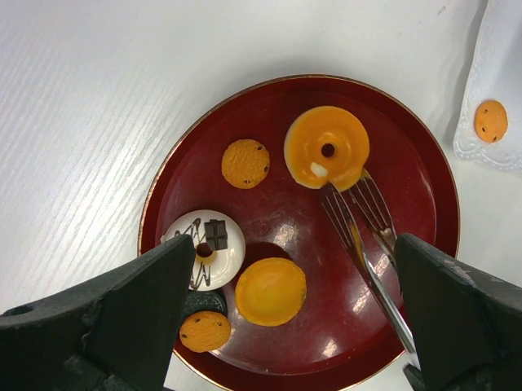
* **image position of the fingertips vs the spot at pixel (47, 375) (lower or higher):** higher
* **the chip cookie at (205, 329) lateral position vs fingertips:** 7.8cm to the left
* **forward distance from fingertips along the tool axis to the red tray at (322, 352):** 2.5cm
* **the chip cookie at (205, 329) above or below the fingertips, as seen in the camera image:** below
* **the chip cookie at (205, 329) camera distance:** 30.1cm
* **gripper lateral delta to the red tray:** 2.7cm to the right
